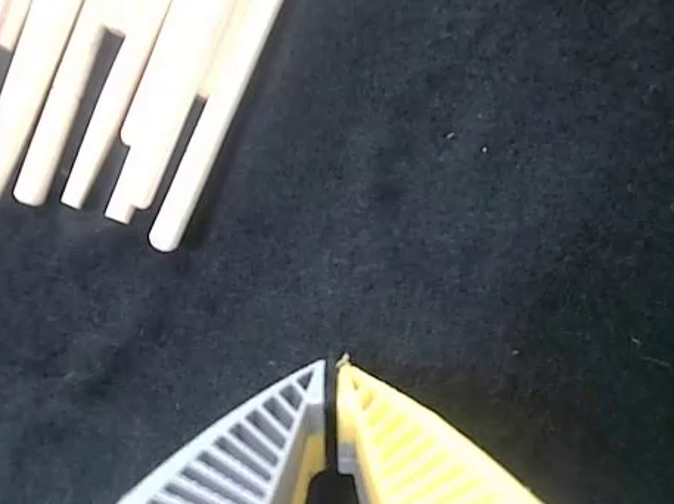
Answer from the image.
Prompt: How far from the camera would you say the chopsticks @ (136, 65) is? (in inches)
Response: The chopsticks @ (136, 65) sits about 6.5 inches away.

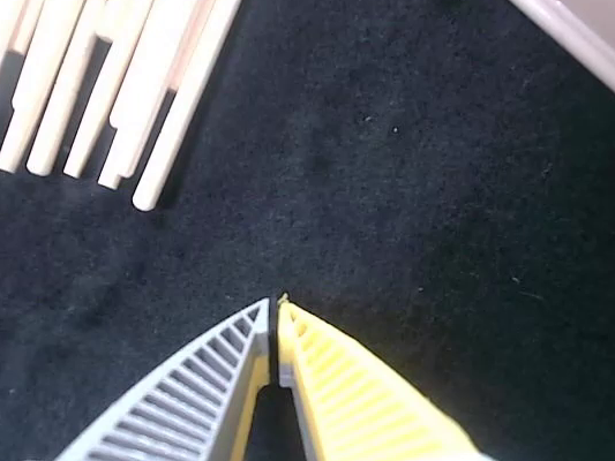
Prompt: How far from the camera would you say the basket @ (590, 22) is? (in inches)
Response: The basket @ (590, 22) sits about 5.7 inches away.

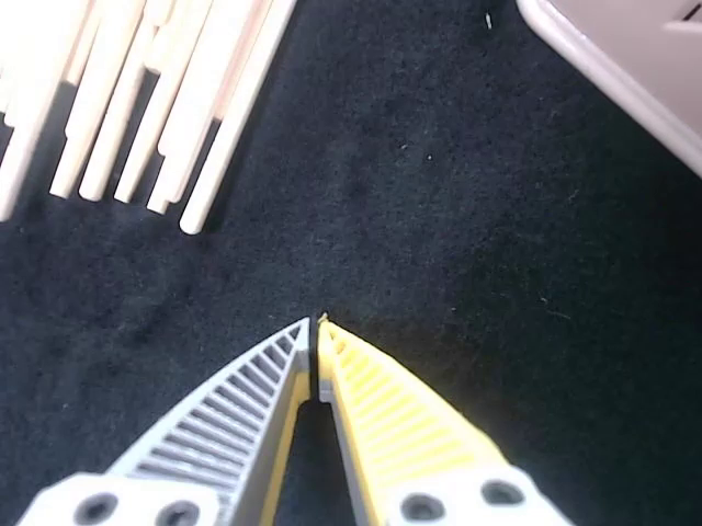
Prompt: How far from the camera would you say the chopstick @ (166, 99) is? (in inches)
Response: The chopstick @ (166, 99) sits about 6.3 inches away.

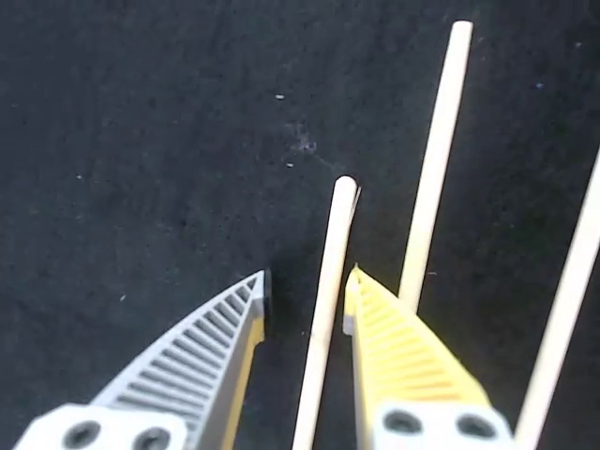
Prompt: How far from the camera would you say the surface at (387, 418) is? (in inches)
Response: The surface at (387, 418) sits about 3.0 inches away.

